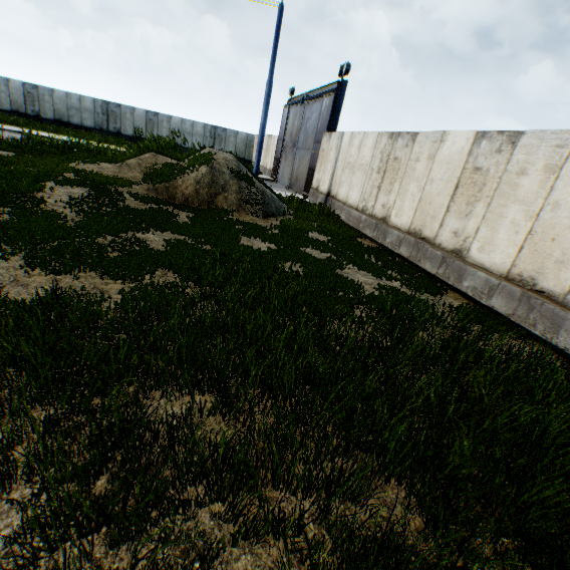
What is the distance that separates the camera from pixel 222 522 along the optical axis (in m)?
2.16

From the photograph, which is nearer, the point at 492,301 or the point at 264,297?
the point at 264,297

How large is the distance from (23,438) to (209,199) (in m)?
9.99

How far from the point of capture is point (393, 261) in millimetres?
9772

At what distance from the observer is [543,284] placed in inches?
248

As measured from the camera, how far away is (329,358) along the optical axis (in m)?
3.87

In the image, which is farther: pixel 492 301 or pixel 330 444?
pixel 492 301

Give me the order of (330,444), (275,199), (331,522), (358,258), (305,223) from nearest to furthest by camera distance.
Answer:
(331,522) → (330,444) → (358,258) → (305,223) → (275,199)

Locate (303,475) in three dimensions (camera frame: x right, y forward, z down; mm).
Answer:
(142, 2400, 1452)

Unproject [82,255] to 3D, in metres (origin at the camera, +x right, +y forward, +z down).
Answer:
(-3.41, 5.40, -0.50)

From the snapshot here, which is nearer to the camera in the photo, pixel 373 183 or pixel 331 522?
pixel 331 522

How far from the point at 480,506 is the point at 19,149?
15.8 m

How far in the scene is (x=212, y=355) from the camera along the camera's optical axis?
3.58 meters

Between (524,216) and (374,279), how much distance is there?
3.27 meters

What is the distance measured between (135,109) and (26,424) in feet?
131

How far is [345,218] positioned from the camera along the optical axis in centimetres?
1434

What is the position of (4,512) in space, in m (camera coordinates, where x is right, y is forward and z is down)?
(-1.77, 1.95, 1.43)

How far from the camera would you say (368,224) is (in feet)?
40.9

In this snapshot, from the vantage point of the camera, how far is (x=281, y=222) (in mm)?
12002

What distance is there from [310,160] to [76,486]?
782 inches

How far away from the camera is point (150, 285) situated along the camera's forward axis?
517 cm

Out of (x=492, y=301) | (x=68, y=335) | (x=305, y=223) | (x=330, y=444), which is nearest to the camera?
(x=330, y=444)

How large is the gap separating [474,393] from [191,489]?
309cm
